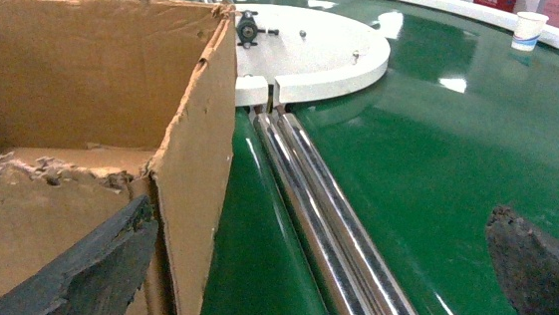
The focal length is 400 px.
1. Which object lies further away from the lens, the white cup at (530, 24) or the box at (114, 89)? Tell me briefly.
My answer is the white cup.
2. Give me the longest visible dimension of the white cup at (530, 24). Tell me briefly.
It's about 0.098 meters long.
